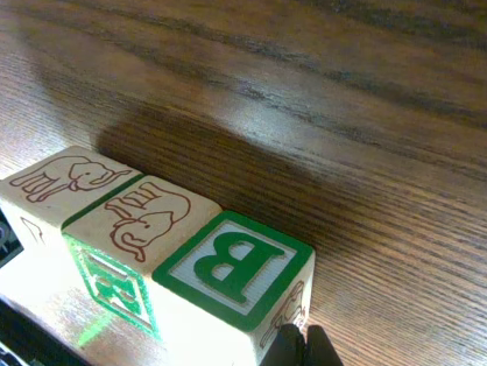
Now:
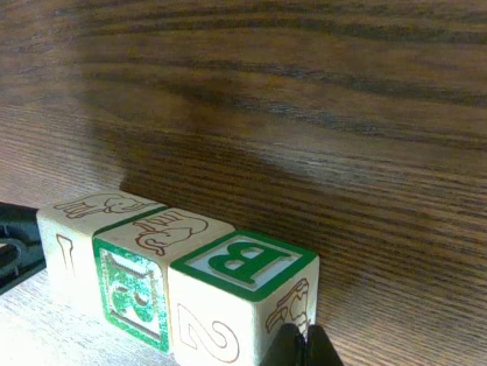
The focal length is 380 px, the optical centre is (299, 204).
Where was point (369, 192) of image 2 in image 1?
[361, 202]
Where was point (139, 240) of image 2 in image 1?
[114, 236]
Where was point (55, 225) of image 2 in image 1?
[16, 208]
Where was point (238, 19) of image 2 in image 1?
out of view
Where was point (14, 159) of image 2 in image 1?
out of view
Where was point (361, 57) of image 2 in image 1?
[358, 47]
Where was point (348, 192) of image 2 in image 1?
[338, 198]
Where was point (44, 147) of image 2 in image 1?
out of view
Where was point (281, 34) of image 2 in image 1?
out of view
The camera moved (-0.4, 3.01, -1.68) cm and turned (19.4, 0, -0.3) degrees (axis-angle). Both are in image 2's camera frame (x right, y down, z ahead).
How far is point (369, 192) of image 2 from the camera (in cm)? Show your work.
Match in image 1: (361, 202)
Lens distortion: small
With the camera's turn undone = (361, 202) rotated by (-19.4, 0, 0.3) degrees = (364, 336)
Parallax in y = 336 - 192 = 144 px
Pixels from centre = 336 - 204 = 132 px
Depth = (focal length * move down - pixels from centre * move ahead) / parallax = (380 * 3.01 - 132 * (-1.68)) / 144 = (1143.8 - (-221.76)) / 144 = 1365.56 / 144 = 9.5 cm
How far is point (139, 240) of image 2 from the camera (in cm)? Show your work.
Match in image 1: (114, 236)
Lens distortion: small
With the camera's turn undone = (114, 236) rotated by (-19.4, 0, 0.3) degrees = (96, 374)
Parallax in y = 374 - 240 = 134 px
Pixels from centre = 374 - 204 = 170 px
Depth = (focal length * move down - pixels from centre * move ahead) / parallax = (380 * 3.01 - 170 * (-1.68)) / 134 = (1143.8 - (-285.6)) / 134 = 1429.4 / 134 = 10.7 cm
